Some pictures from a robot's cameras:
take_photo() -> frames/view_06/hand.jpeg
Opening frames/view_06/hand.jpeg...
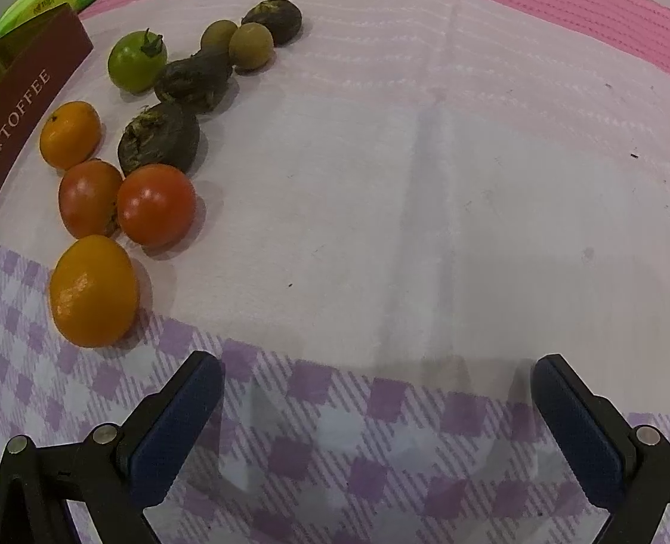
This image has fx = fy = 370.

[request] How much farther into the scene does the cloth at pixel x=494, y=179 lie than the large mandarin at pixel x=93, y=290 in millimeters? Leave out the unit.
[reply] 35
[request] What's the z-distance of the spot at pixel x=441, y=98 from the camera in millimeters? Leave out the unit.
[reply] 152
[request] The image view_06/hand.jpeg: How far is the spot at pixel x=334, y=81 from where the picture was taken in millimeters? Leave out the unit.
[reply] 162
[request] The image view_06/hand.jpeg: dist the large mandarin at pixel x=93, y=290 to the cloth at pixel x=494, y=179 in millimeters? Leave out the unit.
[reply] 152
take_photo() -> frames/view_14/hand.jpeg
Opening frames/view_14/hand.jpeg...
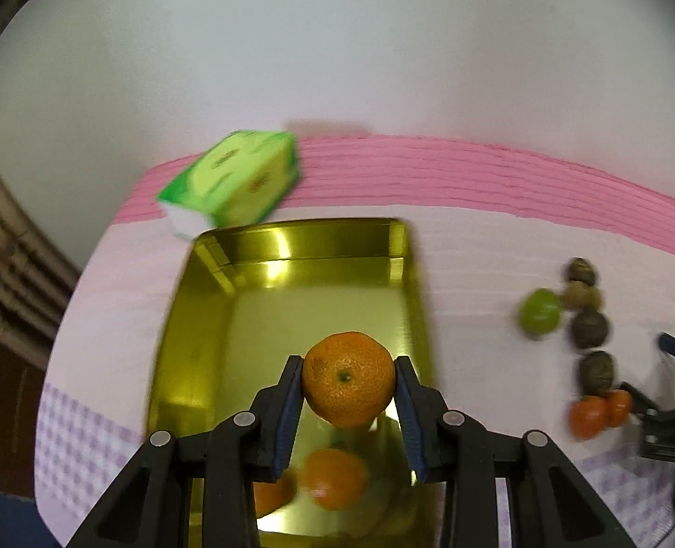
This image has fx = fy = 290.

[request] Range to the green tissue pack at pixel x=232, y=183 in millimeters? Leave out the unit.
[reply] 245
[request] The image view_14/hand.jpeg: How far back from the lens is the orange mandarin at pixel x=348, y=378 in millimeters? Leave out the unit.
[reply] 98
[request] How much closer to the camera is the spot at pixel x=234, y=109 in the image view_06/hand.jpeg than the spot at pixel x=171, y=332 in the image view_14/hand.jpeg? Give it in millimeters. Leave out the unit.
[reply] 26
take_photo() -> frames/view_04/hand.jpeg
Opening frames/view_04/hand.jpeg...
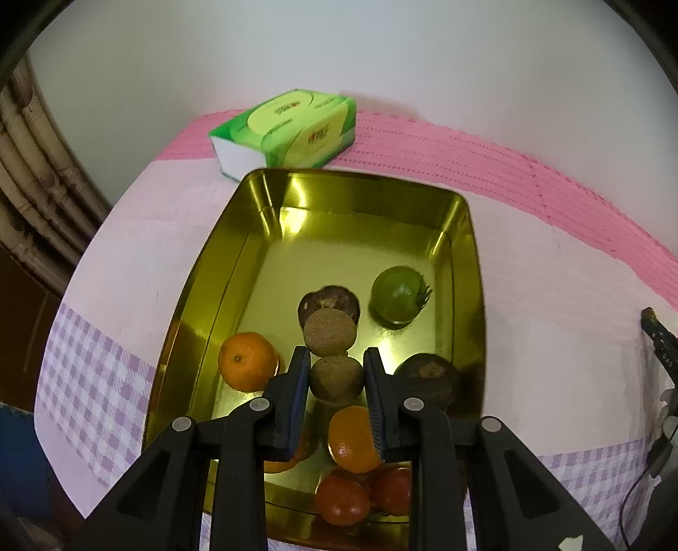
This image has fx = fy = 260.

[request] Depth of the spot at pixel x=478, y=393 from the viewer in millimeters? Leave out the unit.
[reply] 114
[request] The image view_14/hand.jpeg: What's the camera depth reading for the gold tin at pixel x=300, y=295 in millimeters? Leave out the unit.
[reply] 236
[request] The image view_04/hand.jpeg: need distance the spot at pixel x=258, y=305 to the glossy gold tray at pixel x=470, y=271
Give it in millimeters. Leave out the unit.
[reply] 150
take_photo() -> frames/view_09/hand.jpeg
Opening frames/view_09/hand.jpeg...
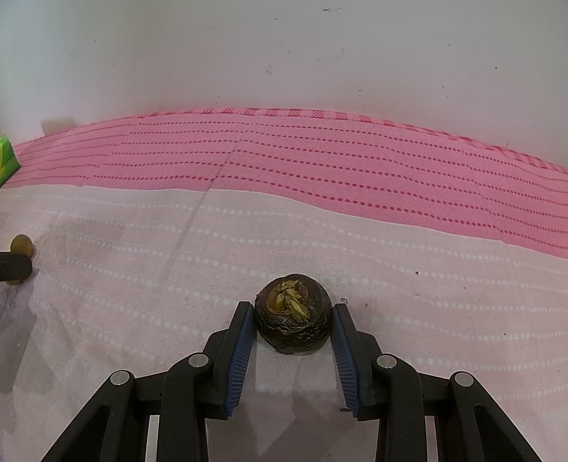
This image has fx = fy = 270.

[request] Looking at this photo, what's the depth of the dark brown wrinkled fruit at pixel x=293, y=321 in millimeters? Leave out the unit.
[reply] 106
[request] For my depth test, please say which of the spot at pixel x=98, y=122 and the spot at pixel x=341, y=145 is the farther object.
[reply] spot at pixel x=98, y=122
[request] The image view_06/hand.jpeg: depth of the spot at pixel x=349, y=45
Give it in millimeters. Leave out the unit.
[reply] 173
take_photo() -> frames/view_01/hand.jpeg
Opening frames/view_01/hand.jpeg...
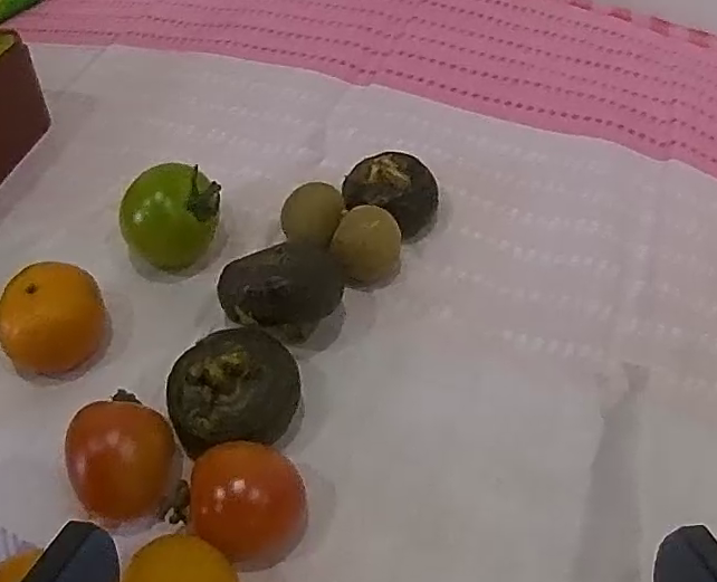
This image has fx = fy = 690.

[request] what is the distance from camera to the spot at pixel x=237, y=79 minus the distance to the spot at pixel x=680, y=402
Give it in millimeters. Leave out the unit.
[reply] 119
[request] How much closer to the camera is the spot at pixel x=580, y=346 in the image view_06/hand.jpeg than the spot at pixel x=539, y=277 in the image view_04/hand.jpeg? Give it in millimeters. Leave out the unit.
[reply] 89
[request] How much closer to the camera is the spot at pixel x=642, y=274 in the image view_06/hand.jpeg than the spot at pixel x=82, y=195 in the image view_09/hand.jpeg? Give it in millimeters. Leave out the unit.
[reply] 83
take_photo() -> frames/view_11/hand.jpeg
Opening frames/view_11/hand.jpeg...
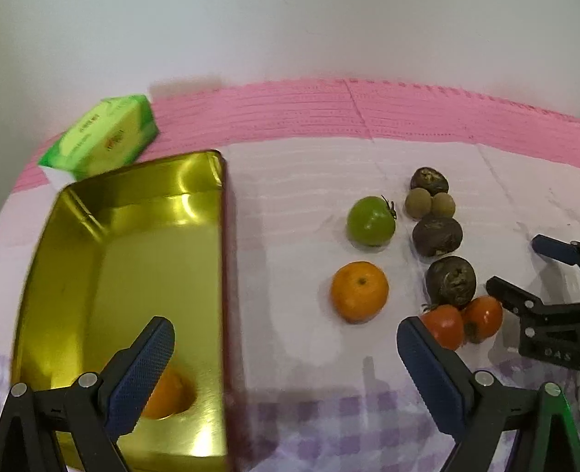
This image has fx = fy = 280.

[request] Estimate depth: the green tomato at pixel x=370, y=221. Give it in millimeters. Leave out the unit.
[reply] 196
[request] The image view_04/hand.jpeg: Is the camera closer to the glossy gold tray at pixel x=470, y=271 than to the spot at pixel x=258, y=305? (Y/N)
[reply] Y
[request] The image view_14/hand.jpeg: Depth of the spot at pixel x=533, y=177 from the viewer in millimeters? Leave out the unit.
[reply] 300
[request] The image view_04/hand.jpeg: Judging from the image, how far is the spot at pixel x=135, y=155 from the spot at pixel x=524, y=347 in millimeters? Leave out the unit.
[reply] 852
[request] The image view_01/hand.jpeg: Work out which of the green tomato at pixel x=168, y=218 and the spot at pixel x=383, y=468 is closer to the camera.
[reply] spot at pixel x=383, y=468
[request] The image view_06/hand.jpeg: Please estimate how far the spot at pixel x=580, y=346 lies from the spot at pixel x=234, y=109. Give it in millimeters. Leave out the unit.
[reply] 181
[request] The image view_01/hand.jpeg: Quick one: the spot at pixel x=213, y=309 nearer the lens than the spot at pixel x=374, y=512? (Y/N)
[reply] N
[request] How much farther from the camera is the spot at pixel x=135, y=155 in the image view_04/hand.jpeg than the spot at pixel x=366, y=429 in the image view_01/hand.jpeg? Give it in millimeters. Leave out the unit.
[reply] 265
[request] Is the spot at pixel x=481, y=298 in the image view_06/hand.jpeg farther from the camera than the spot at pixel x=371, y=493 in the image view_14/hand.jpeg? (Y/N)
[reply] N
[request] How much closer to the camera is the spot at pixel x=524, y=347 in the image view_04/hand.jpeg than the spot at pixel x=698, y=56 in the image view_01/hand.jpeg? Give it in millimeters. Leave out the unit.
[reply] 187
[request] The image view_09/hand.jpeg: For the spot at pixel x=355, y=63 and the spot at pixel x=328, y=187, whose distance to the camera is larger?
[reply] spot at pixel x=355, y=63
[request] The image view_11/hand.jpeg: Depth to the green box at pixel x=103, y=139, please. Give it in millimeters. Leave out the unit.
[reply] 240
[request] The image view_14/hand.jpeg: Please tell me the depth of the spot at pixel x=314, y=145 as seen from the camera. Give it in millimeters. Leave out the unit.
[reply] 369
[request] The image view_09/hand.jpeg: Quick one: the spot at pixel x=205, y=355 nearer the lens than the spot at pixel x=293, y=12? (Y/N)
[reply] Y
